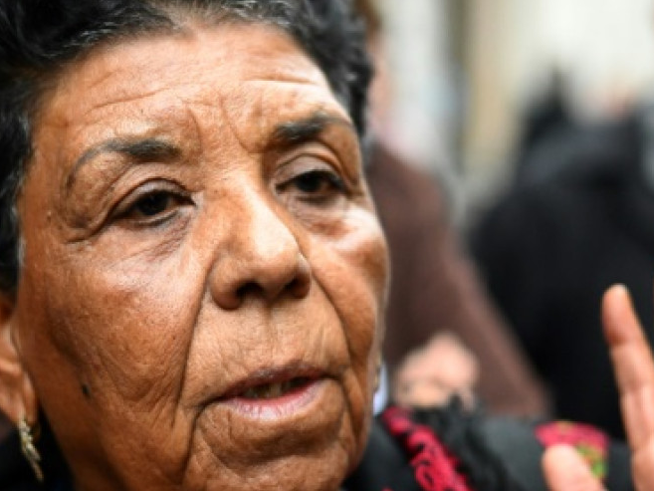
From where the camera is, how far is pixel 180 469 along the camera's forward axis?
1682 millimetres

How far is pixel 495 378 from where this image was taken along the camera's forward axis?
294 cm

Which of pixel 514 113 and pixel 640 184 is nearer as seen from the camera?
pixel 640 184

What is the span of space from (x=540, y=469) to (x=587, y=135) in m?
2.43

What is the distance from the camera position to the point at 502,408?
2926 mm

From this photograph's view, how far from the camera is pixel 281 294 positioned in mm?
1678

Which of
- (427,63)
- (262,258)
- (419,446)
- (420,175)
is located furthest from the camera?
(427,63)

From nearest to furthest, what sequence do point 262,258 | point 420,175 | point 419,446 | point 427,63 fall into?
1. point 262,258
2. point 419,446
3. point 420,175
4. point 427,63

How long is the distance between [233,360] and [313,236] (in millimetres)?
225

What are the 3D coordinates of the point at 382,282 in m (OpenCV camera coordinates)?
(0.08, 0.05, 1.85)

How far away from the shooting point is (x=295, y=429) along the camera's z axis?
1.65 m

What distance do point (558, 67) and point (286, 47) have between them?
834cm

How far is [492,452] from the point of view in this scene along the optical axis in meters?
1.98

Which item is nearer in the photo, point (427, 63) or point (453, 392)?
point (453, 392)

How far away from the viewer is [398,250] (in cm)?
299

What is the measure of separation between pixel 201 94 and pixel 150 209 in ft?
0.55

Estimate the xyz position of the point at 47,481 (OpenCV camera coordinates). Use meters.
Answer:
(-0.45, 0.38, 2.07)

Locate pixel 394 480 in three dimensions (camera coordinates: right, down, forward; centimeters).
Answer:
(10, 36, 194)

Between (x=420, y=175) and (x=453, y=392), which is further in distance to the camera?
(x=420, y=175)

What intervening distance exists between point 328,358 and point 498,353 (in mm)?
1332

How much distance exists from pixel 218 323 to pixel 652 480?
2.24 feet

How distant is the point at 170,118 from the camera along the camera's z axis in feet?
5.56

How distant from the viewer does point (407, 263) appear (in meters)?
3.00
